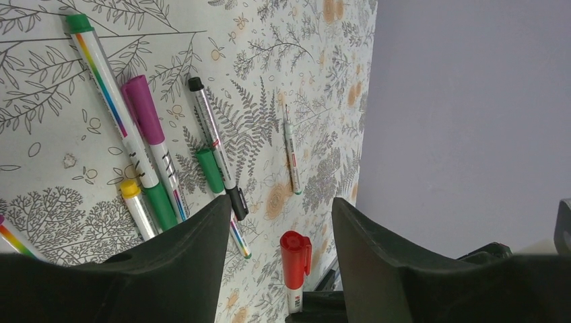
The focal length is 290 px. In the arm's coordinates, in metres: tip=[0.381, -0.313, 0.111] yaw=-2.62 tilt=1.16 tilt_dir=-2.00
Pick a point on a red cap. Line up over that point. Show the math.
Red cap: pixel (294, 242)
Spot straight below the gripper: (160, 172)
Error right in the picture ≈ -0.013 m (as if seen from straight overhead; perspective puts the point's pixel right of the landing spot)
Error up in the picture ≈ -0.013 m
Picture right, in the arm's axes = (cos(yaw), sin(yaw)) = (cos(-2.62), sin(-2.62)) = (-0.867, -0.498)
Picture up, in the arm's axes = (-sin(yaw), cos(yaw)) = (0.498, -0.867)
Move = error right · picture right + error up · picture up = -0.013 · (-0.867, -0.498) + (-0.013) · (0.498, -0.867) = (0.005, 0.018) m
New position = tip + move = (0.381, -0.313) + (0.005, 0.018) = (0.386, -0.295) m
Length of the move = √(0.005² + 0.018²) = 0.019 m
Lined up before moving (within 0.02 m)? 0.019 < 0.02, so yes
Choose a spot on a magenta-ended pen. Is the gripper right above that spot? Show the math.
Magenta-ended pen: pixel (135, 91)
Spot straight below the gripper: (160, 172)
Error right in the picture ≈ -0.010 m
Error up in the picture ≈ 0.053 m
Picture right, in the arm's axes = (cos(yaw), sin(yaw)) = (cos(-2.62), sin(-2.62)) = (-0.867, -0.498)
Picture up, in the arm's axes = (-sin(yaw), cos(yaw)) = (0.498, -0.867)
Move = error right · picture right + error up · picture up = -0.010 · (-0.867, -0.498) + 0.053 · (0.498, -0.867) = (0.035, -0.041) m
New position = tip + move = (0.381, -0.313) + (0.035, -0.041) = (0.416, -0.354) m
Length of the move = √(0.035² + (-0.041)²) = 0.054 m
Lined up (within 0.02 m)? 0.054 ≥ 0.02, so no
